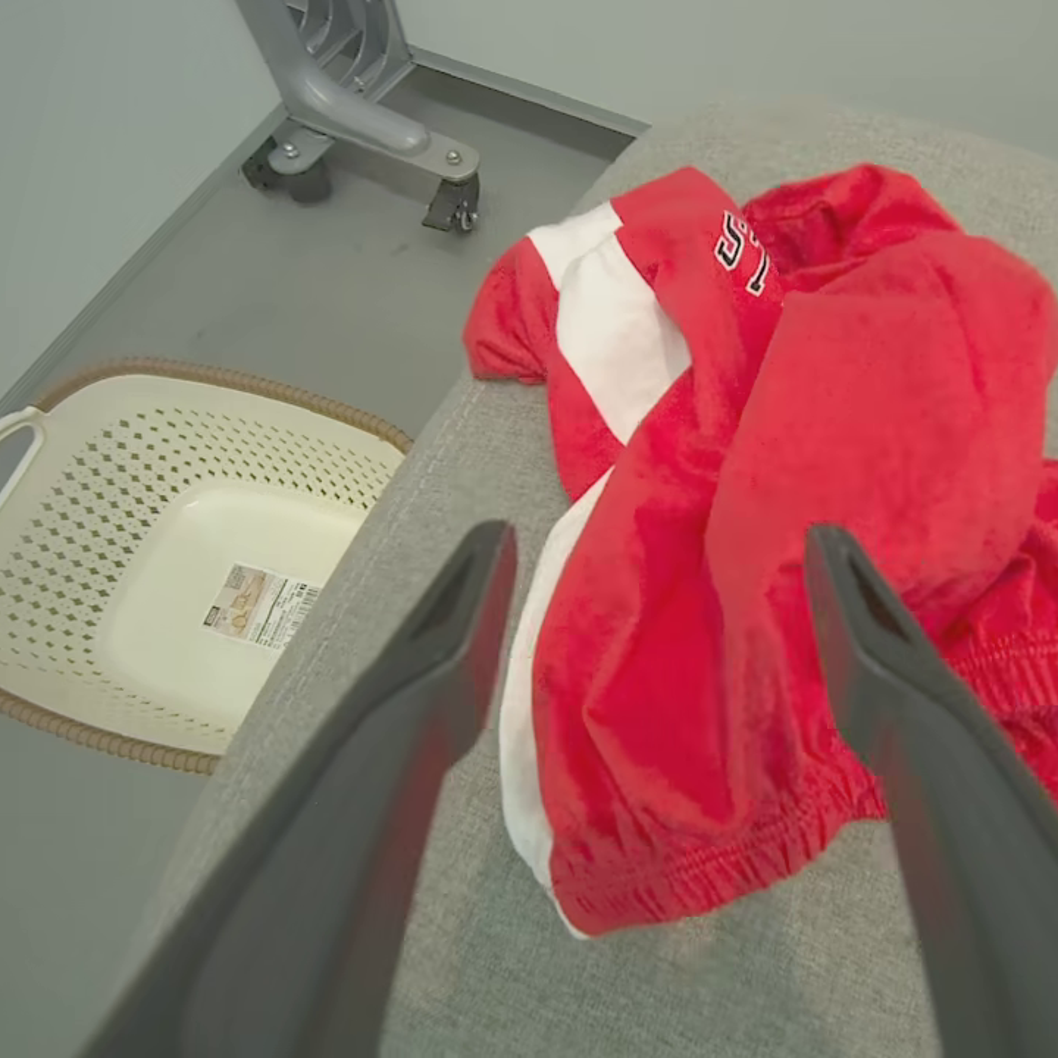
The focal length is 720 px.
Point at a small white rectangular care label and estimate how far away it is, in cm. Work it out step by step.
Position in the image: (263, 600)
Opposite edges: (250, 641), (272, 573)
Apparent span = √((272 - 250)² + (641 - 573)²) = 71 px
Actual span ≈ 5.9 cm
Depth = focal length · actual span / apparent span = 720 · 5.9 / 71 = 59.8 cm
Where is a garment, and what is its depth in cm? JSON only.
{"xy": [792, 350], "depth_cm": 18.8}
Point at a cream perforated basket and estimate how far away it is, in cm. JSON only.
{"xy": [119, 597], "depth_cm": 58.2}
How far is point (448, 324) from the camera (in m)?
0.711
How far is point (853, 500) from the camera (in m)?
0.157
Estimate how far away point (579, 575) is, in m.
0.182
